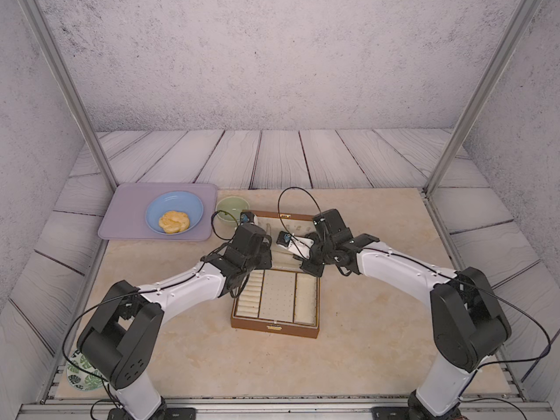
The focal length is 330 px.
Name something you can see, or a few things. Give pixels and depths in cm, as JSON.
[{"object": "thin silver jewelry chain", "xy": [188, 327], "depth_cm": 90.3}, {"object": "blue plate", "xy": [171, 200], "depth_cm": 119.0}, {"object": "lavender rectangular tray", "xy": [132, 199], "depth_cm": 120.8}, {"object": "yellow bread pastry", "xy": [172, 221], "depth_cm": 109.6}]
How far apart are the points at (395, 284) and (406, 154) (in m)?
0.71
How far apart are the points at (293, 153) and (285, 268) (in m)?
0.42
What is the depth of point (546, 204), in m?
0.77
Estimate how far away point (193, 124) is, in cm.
106.4
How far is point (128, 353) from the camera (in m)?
0.45
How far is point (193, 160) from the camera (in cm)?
117.4
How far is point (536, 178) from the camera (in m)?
0.80
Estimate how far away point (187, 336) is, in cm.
88.8
